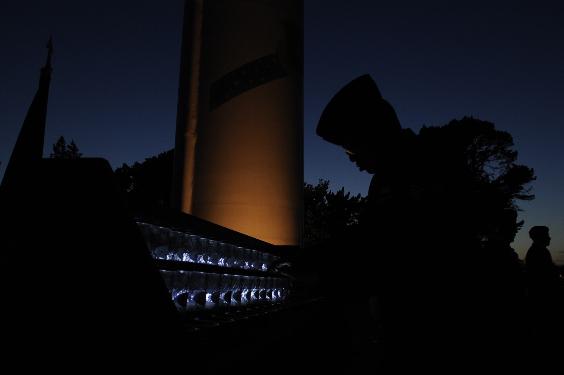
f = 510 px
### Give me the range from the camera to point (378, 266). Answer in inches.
64.0 in.

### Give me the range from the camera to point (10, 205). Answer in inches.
53.6 in.

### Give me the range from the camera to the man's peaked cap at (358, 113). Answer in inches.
76.6 in.

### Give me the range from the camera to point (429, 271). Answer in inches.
66.2 in.

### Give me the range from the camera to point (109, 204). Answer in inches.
52.4 in.

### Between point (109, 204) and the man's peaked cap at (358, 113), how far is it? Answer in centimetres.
101.7 cm.

